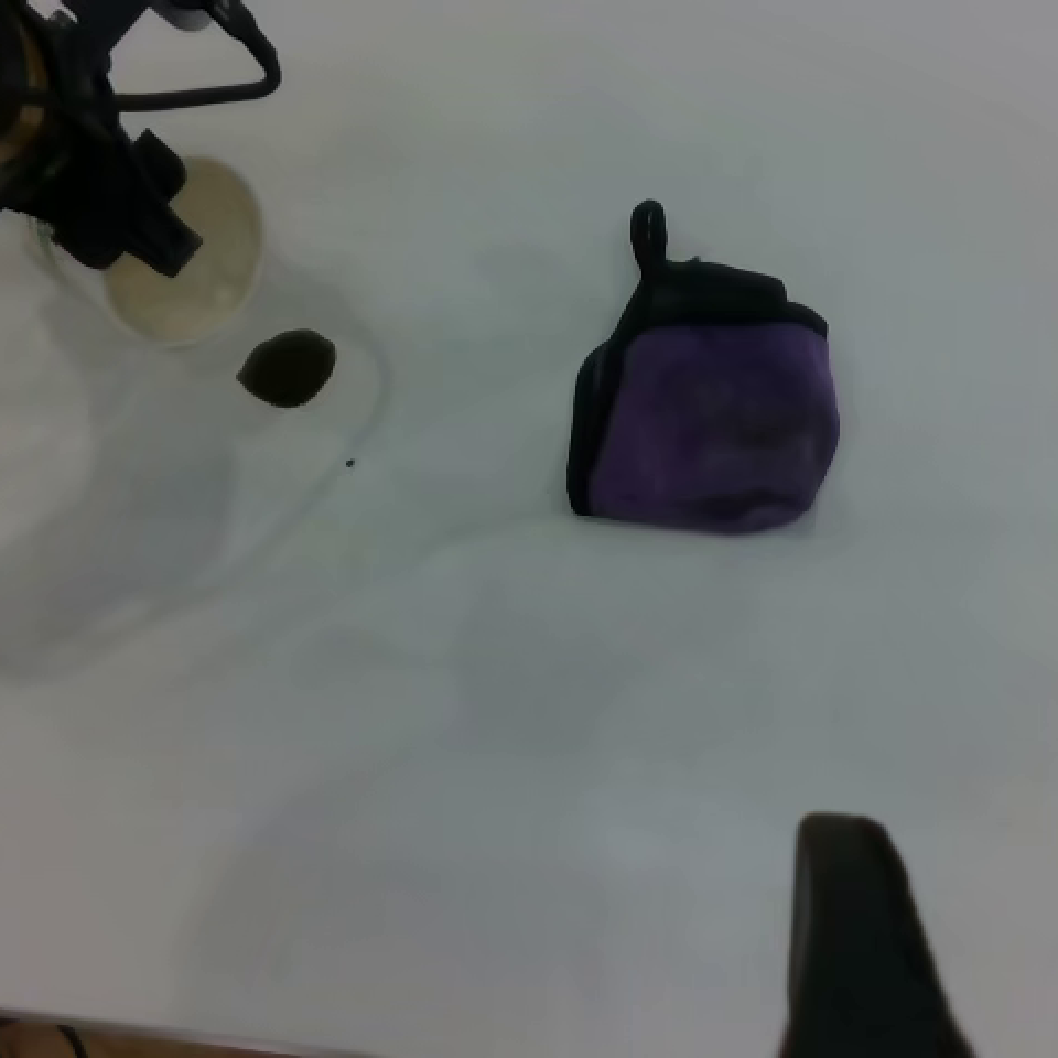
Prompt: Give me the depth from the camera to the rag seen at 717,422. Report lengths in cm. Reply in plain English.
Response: From the lens, the rag seen at 717,422 is about 56.0 centimeters away.

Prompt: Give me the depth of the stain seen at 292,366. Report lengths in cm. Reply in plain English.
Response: From the lens, the stain seen at 292,366 is about 61.9 centimeters away.

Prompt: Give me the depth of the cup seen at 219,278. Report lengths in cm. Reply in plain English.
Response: From the lens, the cup seen at 219,278 is about 61.3 centimeters away.

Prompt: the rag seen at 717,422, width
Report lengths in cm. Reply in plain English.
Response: The rag seen at 717,422 is approximately 11.3 centimeters in width.

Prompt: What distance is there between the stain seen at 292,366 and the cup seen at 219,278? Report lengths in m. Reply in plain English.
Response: The actual distance between the stain seen at 292,366 and the cup seen at 219,278 is close to 0.051 meters.

